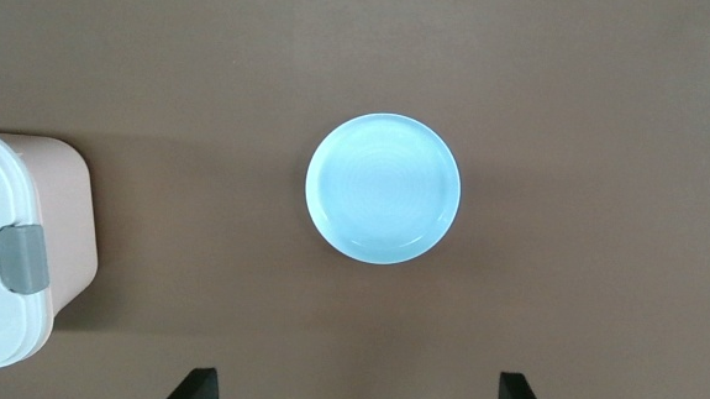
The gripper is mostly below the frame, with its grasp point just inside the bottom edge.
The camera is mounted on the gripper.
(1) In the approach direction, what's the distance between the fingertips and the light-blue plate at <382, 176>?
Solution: Approximately 16.9 inches
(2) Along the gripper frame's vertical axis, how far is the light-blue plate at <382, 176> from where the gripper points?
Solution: Up 2.0 inches
